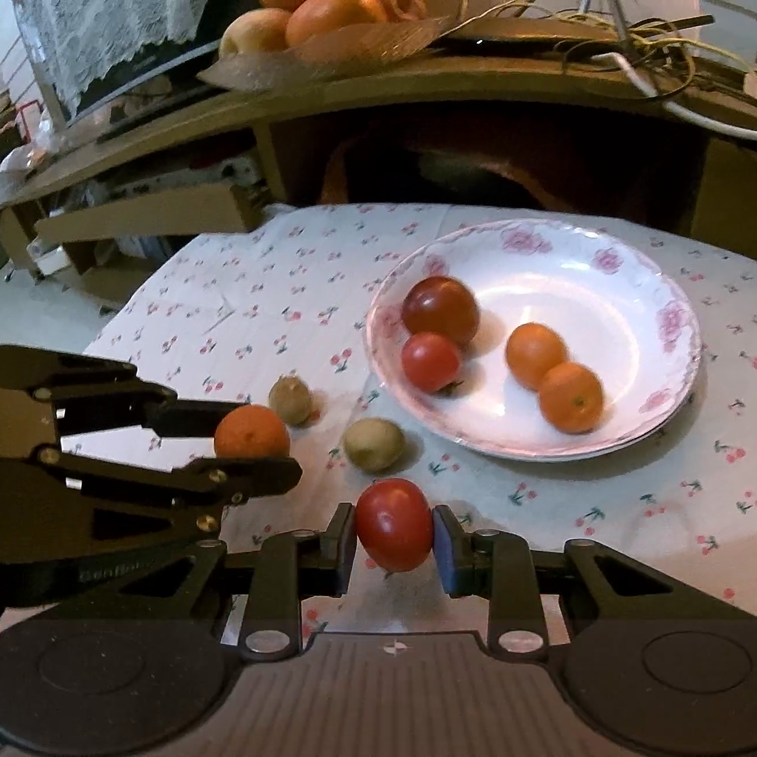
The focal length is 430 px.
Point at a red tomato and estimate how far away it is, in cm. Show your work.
Location: (395, 524)
Opposite edges: (388, 478), (401, 572)
Apparent size = sqrt((401 - 388)**2 + (572 - 478)**2) = 95 px
True size ~ 3.3 cm
Distance = focal length * true size / apparent size = 430 * 3.3 / 95 = 14.9 cm
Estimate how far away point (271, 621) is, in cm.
6.1
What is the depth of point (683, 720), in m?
0.03
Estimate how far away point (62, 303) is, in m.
1.00
